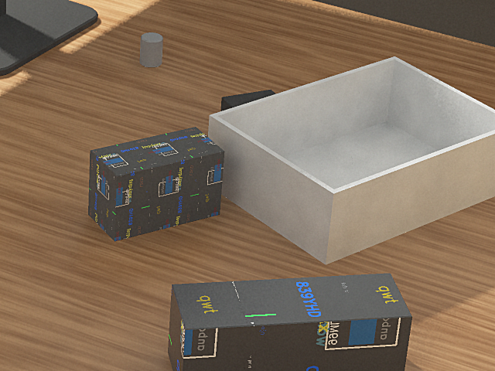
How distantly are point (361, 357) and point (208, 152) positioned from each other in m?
0.30

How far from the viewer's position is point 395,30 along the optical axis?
2096 mm

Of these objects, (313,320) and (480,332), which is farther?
(480,332)

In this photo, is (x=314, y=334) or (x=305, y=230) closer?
(x=314, y=334)

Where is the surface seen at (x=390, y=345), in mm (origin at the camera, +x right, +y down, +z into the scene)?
(121, 136, 1424)

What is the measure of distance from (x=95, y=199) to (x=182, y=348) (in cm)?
28.7

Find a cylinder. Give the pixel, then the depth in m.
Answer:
[151, 49], 1.941 m

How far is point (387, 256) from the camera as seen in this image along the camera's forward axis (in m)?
1.63

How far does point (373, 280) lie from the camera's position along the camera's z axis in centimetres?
145.7

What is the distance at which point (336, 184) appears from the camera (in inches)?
68.54

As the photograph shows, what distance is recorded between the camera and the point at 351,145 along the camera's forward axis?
5.961 ft

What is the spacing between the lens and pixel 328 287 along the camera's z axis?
1.44m

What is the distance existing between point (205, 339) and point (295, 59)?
0.69m

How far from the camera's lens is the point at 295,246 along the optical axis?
163.5cm

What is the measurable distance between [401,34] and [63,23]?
0.42m

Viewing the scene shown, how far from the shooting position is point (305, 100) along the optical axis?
1767mm

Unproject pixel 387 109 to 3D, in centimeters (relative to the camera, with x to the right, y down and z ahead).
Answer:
(15.6, -8.5, 186.5)

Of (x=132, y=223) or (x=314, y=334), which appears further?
(x=132, y=223)
